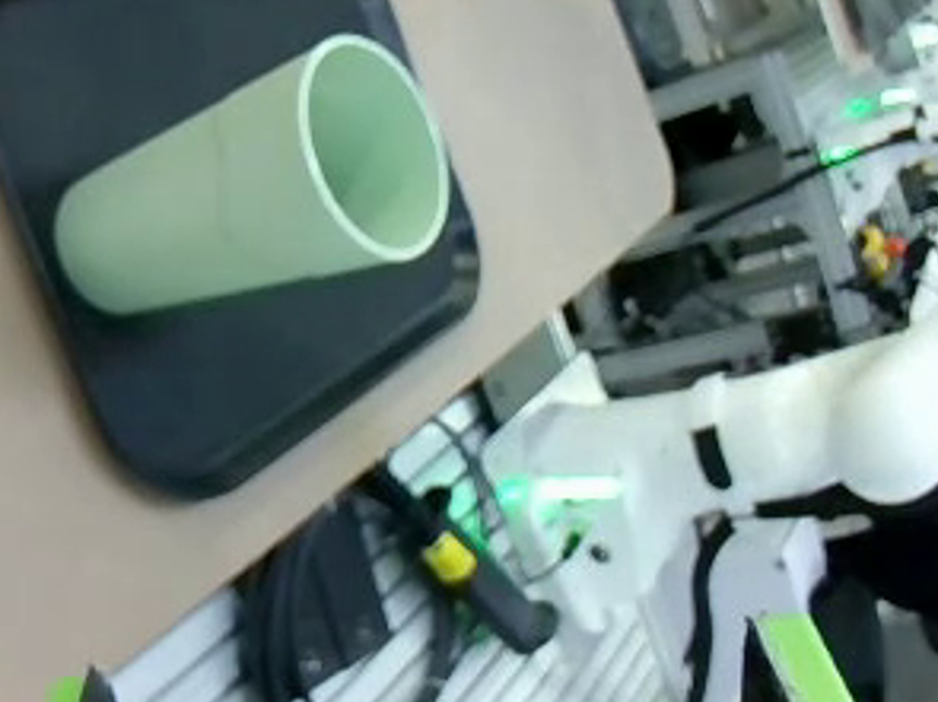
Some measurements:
1. Compute the depth of the cup near column 306, row 173 in camera coordinates. [cm]
It's 39.4 centimeters away.
2. Teleop here, how wide is the cup near column 306, row 173 so I can set the jaws (cm)?
Around 7.2 centimeters across.
